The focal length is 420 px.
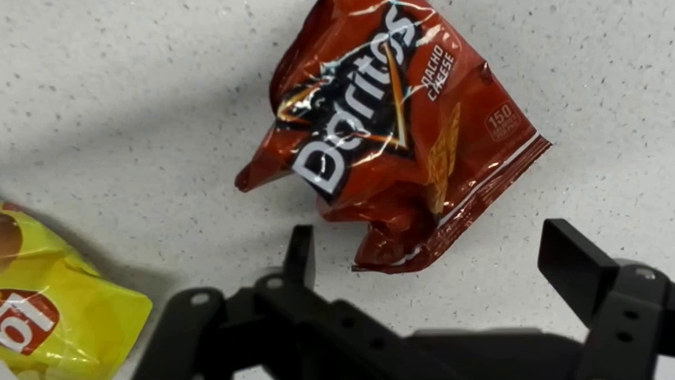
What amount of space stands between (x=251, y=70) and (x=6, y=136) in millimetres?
130

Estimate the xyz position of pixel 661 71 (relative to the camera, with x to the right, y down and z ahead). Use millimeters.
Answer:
(182, -66, 235)

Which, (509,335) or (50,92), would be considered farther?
(50,92)

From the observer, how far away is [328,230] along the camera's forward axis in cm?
26.3

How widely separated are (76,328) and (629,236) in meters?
0.344

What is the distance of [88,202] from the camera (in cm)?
24.4

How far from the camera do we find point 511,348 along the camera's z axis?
0.092m

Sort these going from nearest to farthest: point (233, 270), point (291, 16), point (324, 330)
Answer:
point (324, 330)
point (291, 16)
point (233, 270)

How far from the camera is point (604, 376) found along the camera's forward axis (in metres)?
0.072

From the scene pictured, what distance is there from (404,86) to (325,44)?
3.4 centimetres

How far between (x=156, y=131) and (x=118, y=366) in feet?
0.449

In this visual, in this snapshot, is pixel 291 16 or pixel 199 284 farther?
pixel 199 284

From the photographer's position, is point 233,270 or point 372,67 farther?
point 233,270

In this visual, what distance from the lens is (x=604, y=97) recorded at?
23.9cm

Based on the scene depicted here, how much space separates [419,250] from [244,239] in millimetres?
109

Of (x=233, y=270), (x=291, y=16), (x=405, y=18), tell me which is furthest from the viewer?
(x=233, y=270)

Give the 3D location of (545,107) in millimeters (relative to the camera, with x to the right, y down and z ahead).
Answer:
(119, -47, 240)

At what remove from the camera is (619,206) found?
0.272 m

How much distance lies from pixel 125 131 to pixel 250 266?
0.106 meters

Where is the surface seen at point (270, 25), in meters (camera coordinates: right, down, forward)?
(-0.032, -0.080, 0.209)

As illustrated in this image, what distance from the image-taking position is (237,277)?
0.271 meters

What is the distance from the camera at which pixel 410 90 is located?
0.167 metres

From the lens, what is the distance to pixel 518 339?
95mm
